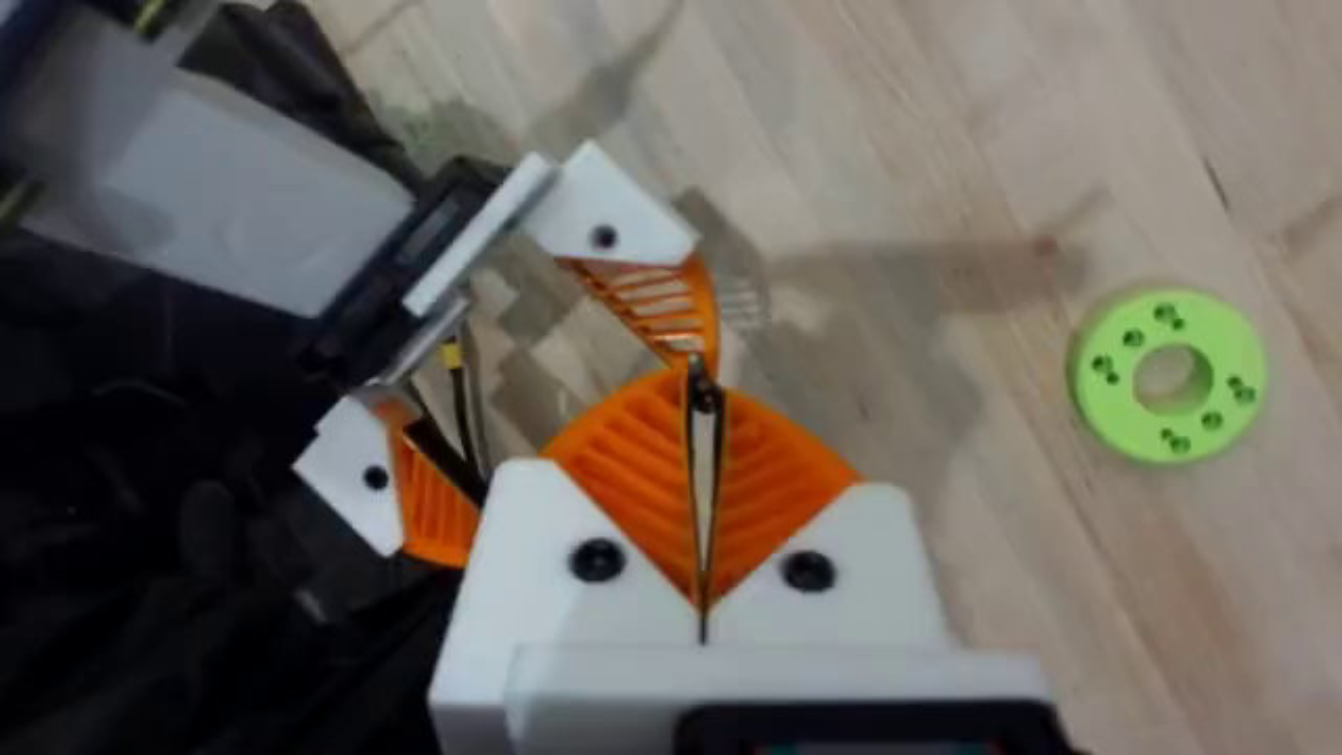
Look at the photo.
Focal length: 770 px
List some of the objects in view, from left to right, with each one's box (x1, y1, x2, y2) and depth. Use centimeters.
black cloth: [0, 2, 459, 755]; 148.4 cm
green plastic ring: [1069, 289, 1267, 463]; 38.4 cm

